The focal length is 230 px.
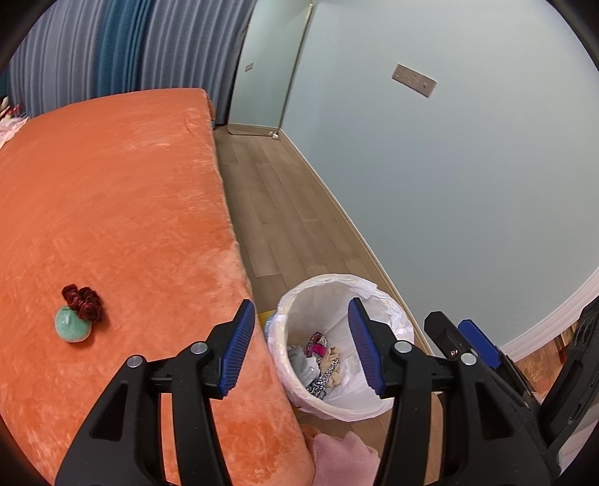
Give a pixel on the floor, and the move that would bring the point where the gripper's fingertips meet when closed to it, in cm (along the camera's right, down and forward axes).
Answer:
(284, 221), offset (-8.6, -15.6, 112.4)

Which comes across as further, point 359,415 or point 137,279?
point 137,279

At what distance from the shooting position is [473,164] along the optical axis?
65.0cm

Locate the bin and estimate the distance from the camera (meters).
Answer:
[339, 348], 0.516 meters

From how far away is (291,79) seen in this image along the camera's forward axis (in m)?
1.680

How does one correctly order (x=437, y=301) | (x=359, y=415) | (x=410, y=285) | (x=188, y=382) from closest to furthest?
1. (x=188, y=382)
2. (x=359, y=415)
3. (x=437, y=301)
4. (x=410, y=285)

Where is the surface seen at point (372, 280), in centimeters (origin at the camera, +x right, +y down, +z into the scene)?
(37.9, 19.6, 116.4)

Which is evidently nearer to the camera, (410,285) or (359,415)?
(359,415)

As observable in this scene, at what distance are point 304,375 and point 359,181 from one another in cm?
105.7

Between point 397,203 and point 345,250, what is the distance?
388 millimetres

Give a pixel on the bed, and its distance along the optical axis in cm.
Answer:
[112,209], 37.7 cm

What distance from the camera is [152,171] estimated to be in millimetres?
491

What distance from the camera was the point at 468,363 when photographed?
0.061 meters

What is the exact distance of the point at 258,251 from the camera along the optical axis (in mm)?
1063

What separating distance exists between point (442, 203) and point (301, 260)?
697 millimetres

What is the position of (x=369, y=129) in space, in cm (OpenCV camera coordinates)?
(36.9, -60.6, 108.8)

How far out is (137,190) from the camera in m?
0.435

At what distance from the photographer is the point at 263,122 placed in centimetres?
191.3

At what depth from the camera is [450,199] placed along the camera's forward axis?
771mm

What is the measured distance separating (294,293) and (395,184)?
88.0 cm
